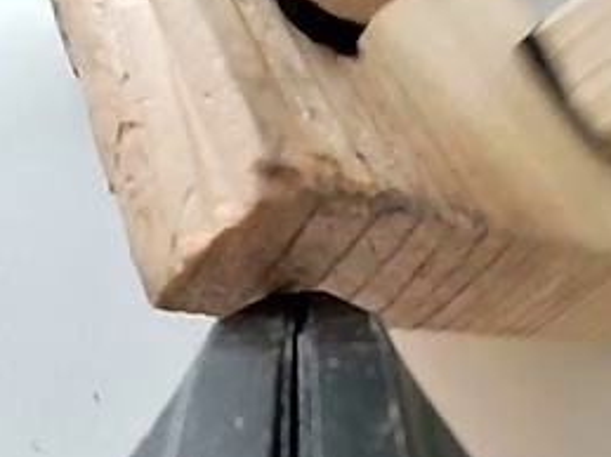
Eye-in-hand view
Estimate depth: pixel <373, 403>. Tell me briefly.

The camera is 6.6 cm from pixel <373, 403>.

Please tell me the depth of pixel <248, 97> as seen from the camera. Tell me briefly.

It's about 7.6 cm away.

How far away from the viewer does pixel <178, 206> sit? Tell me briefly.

Approximately 7.8 cm.

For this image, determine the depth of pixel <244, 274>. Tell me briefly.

That's 8.0 cm.

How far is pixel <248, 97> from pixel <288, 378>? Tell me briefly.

approx 2.9 cm

